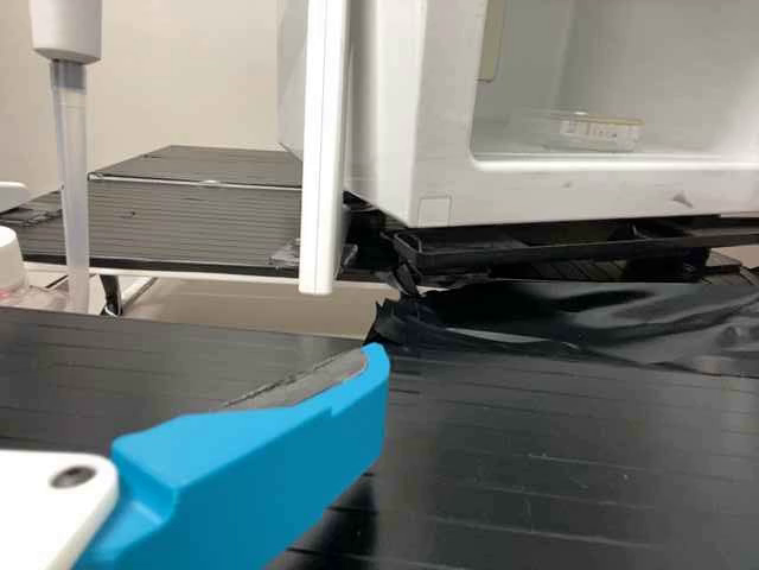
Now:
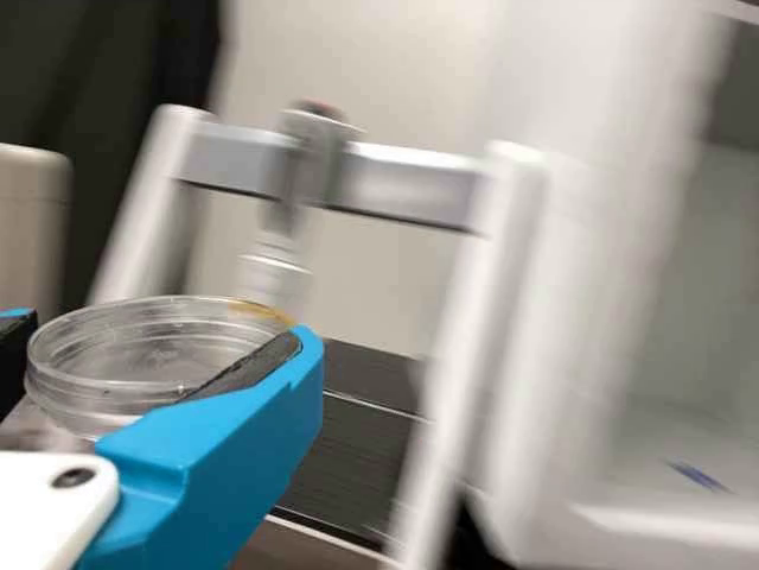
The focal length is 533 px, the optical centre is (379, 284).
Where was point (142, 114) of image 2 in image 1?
out of view
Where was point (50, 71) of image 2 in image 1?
out of view
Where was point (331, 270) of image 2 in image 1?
[162, 81]
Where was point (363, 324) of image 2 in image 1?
[215, 140]
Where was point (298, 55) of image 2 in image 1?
out of view
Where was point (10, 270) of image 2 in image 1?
out of view
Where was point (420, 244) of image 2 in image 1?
[259, 33]
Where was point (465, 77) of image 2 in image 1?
out of view
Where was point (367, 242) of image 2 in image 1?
[196, 40]
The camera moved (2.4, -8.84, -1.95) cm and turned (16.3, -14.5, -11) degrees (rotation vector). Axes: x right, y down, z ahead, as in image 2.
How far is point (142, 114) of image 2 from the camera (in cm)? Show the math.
Same point in image 1: out of view, so can't triangulate
Depth ≈ 108.3 cm
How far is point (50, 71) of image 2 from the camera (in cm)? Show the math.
Same point in image 1: out of view, so can't triangulate
Depth ≈ 93.7 cm
